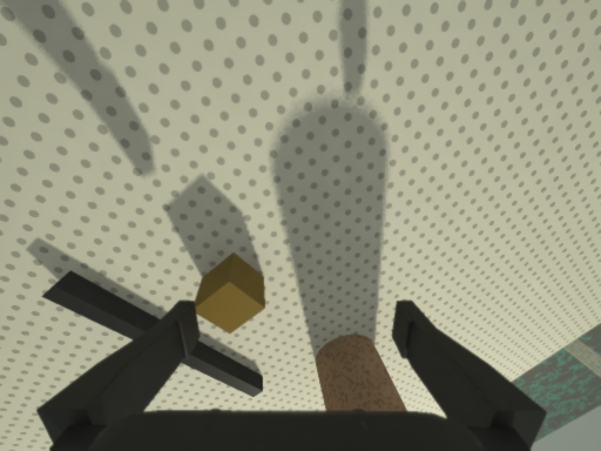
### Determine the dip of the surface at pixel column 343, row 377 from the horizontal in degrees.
90 degrees

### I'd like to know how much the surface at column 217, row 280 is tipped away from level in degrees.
90 degrees

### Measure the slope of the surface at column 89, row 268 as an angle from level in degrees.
0 degrees

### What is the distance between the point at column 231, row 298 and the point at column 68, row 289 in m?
0.089 m

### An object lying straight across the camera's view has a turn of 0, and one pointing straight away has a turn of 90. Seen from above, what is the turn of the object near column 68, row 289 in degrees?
52 degrees

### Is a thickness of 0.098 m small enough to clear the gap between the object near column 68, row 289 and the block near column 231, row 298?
no

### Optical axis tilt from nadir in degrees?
29 degrees

